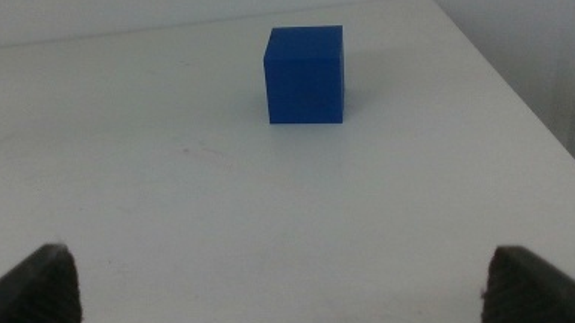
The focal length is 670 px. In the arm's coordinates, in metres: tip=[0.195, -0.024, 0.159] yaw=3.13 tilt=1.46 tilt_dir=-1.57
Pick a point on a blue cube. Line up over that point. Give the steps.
Blue cube: at (303, 75)
Spot straight below the gripper: below the image
Gap right in the image ≈ 0.018 m
Gap up in the image ≈ 0.306 m
Image right, in the arm's axes = (cos(yaw), sin(yaw)) = (cos(3.13), sin(3.13)) = (-1.000, 0.012)
Image up, in the arm's axes = (-sin(yaw), cos(yaw)) = (-0.012, -1.000)
Move = gap right · image right + gap up · image up = 0.018 · (-1.000, 0.012) + 0.306 · (-0.012, -1.000) = (-0.022, -0.306) m
New position = tip + move = (0.195, -0.024) + (-0.022, -0.306) = (0.173, -0.330) m
Distance to move = √((-0.022)² + (-0.306)²) = 0.307 m
Lined up before the move (within 0.02 m)? 0.307 ≥ 0.02, so no
